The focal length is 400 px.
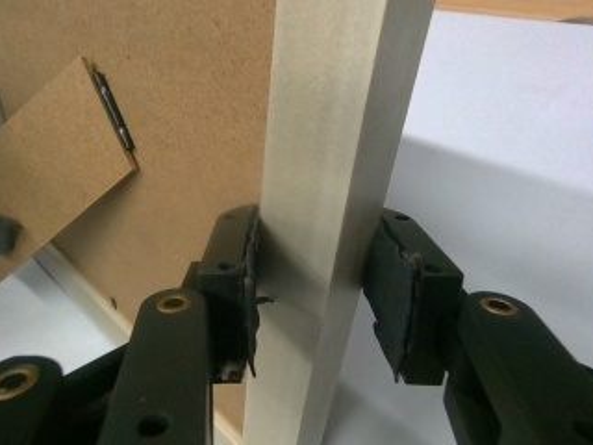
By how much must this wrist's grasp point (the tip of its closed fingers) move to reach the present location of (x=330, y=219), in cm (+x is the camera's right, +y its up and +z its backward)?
(0.5, 0.7, 3.2)

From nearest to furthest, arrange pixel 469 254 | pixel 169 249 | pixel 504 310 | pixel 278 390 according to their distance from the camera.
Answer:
1. pixel 504 310
2. pixel 278 390
3. pixel 169 249
4. pixel 469 254

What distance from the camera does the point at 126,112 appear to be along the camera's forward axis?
15.9 centimetres

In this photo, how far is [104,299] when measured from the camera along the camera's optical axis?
230mm

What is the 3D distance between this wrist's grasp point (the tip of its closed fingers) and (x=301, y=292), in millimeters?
23

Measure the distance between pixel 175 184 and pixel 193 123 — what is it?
36 mm

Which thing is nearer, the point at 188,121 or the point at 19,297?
the point at 188,121

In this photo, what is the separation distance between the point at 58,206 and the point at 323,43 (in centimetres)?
15.9

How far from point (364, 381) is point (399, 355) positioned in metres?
0.109

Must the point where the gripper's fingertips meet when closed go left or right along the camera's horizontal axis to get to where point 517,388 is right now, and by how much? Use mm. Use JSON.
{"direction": "right", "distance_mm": 26}

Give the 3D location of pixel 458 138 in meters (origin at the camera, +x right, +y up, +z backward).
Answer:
(0.094, 0.049, -0.239)

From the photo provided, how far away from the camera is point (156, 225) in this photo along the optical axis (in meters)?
0.172

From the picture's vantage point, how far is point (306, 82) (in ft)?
0.241

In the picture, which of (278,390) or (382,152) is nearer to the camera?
(382,152)

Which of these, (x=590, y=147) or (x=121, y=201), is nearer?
(x=121, y=201)

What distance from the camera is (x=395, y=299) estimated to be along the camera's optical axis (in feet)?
0.274

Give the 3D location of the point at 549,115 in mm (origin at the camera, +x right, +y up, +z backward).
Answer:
(141, 59, -232)

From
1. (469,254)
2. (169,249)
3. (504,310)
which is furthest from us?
(469,254)

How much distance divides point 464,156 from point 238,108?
0.556ft

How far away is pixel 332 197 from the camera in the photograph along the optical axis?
78 mm

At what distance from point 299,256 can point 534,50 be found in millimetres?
257

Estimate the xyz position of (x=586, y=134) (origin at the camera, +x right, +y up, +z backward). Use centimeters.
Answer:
(15.2, 4.6, -22.0)

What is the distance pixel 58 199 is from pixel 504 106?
9.73 inches

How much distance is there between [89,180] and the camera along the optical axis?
6.73 inches

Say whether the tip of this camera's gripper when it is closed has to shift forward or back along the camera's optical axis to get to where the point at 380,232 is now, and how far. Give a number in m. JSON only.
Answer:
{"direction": "back", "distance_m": 0.020}

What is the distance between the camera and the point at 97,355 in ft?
0.727

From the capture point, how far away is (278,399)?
120mm
